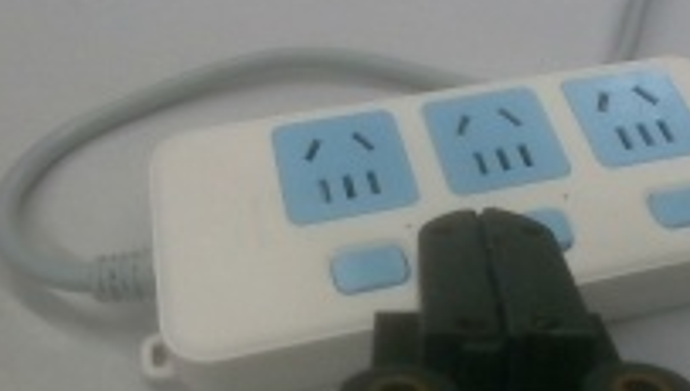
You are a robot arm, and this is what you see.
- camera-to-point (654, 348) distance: 19.3 cm
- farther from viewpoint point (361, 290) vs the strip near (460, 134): the strip near (460, 134)
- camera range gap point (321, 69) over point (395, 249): 7.9 cm
